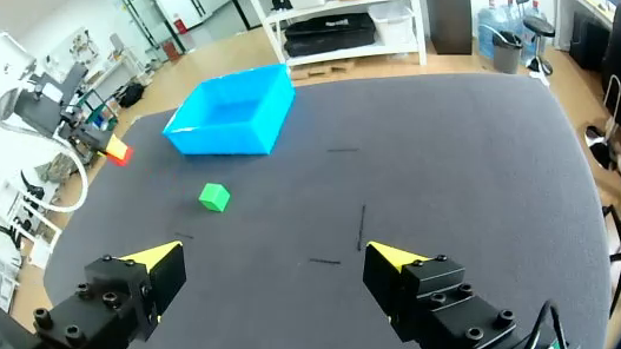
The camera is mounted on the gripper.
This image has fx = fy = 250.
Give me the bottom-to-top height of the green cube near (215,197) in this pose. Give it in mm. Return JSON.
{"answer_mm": 27}
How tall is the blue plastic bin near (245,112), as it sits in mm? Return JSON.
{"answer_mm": 73}
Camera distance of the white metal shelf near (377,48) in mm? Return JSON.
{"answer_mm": 1594}
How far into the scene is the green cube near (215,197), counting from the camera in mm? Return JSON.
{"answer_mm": 350}
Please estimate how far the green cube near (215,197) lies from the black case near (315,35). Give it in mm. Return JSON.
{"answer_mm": 1768}
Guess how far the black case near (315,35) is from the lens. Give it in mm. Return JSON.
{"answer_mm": 1754}
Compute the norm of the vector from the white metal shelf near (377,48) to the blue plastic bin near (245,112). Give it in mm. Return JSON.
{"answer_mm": 1502}
